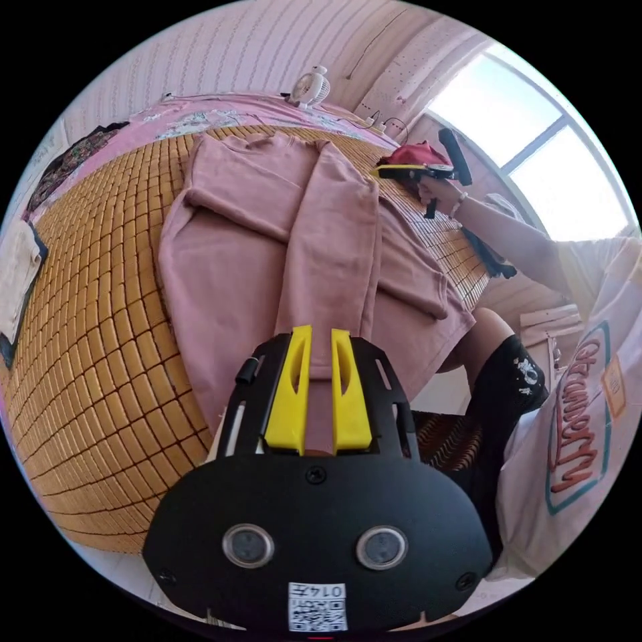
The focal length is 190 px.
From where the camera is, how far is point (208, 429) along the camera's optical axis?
154 millimetres

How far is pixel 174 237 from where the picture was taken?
0.179 m

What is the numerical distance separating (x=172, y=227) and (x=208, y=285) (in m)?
0.110

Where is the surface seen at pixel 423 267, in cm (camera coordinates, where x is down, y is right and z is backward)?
(-12.5, 20.7, -34.4)

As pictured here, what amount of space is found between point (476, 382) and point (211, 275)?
0.607 metres

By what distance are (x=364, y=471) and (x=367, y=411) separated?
0.027 m

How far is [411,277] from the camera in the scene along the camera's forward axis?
315mm

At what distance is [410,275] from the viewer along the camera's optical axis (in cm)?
31.4

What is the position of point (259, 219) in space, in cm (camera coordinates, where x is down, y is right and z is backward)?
(-15.2, -9.0, -22.9)

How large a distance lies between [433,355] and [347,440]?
292 mm

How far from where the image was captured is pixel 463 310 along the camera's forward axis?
36.9 centimetres

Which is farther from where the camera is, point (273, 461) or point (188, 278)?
point (188, 278)

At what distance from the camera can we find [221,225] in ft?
0.698

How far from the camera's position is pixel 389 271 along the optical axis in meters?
0.298

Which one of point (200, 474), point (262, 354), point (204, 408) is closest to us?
point (200, 474)

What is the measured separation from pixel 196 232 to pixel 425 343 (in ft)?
1.266

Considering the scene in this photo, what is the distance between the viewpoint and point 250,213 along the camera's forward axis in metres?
0.230

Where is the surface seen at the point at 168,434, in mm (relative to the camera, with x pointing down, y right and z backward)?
(111, -161, -136)

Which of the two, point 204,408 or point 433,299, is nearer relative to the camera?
point 204,408

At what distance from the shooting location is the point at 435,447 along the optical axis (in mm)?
364

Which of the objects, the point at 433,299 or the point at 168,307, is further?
the point at 433,299

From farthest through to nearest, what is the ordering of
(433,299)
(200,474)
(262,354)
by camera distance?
(433,299)
(262,354)
(200,474)

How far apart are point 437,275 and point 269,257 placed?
335 millimetres
